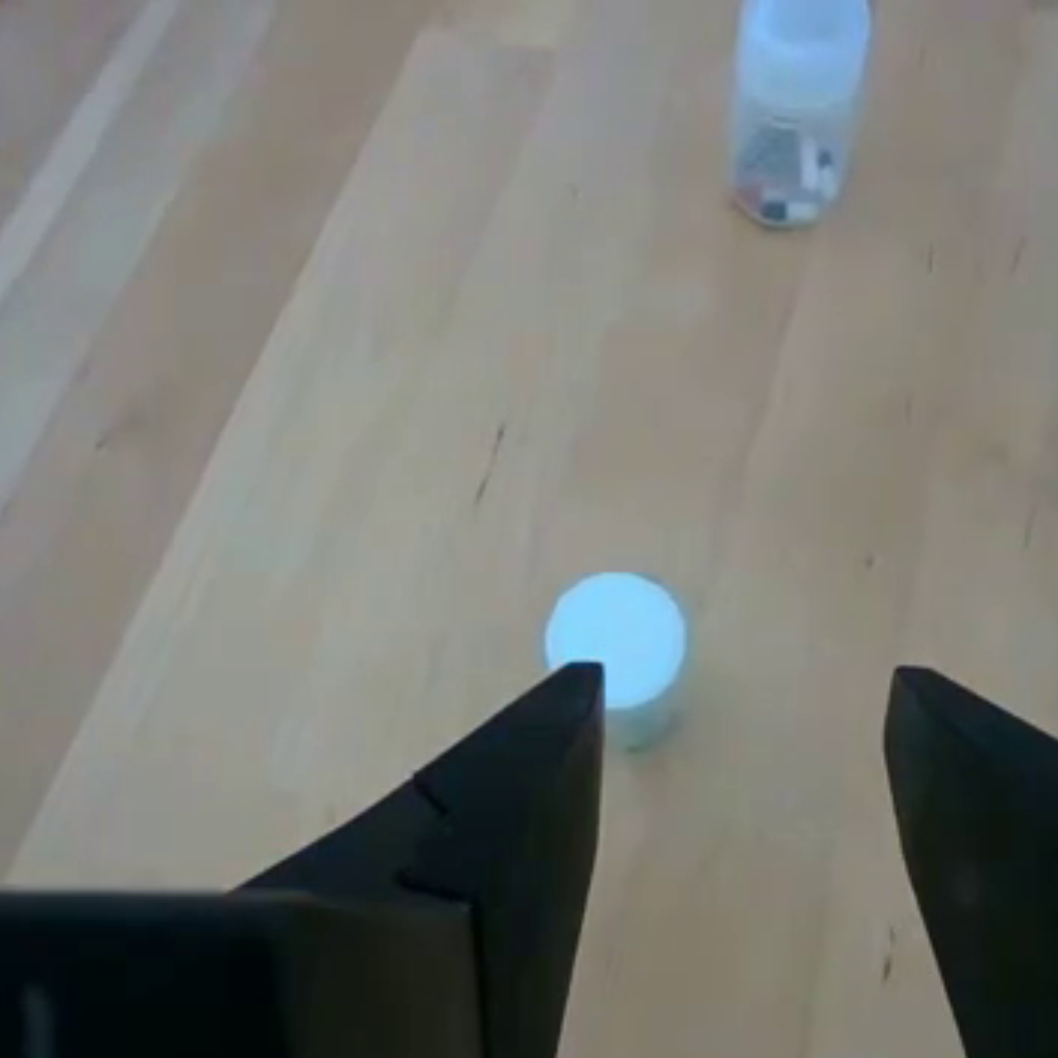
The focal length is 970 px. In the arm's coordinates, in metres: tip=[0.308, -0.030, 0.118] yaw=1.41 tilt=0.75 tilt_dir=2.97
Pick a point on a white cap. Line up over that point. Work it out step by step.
White cap: pixel (615, 624)
Where the gripper would land: (703, 843)
Error right in the picture ~ -0.017 m
Error up in the picture ~ 0.032 m
Picture right, in the arm's axes = (cos(yaw), sin(yaw)) = (cos(1.41), sin(1.41)) = (0.160, 0.987)
Picture up, in the arm's axes = (-sin(yaw), cos(yaw)) = (-0.987, 0.160)
Move = error right * picture right + error up * picture up = -0.017 * (0.160, 0.987) + 0.032 * (-0.987, 0.160) = (-0.034, -0.012) m
New position = tip + move = (0.308, -0.030) + (-0.034, -0.012) = (0.274, -0.042) m
Length of the move = sqrt((-0.034)**2 + (-0.012)**2) = 0.036 m
Lined up before the move (within 0.02 m)? 0.036 >= 0.02, so no
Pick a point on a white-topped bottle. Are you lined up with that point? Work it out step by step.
White-topped bottle: pixel (795, 61)
Where the gripper would land: (703, 843)
Error right in the picture ~ 0.024 m
Error up in the picture ~ 0.173 m
Picture right, in the arm's axes = (cos(yaw), sin(yaw)) = (cos(1.41), sin(1.41)) = (0.160, 0.987)
Picture up, in the arm's axes = (-sin(yaw), cos(yaw)) = (-0.987, 0.160)
Move = error right * picture right + error up * picture up = 0.024 * (0.160, 0.987) + 0.173 * (-0.987, 0.160) = (-0.167, 0.051) m
New position = tip + move = (0.308, -0.030) + (-0.167, 0.051) = (0.141, 0.021) m
Length of the move = sqrt((-0.167)**2 + 0.051**2) = 0.175 m
Lined up (within 0.02 m)? 0.175 >= 0.02, so no
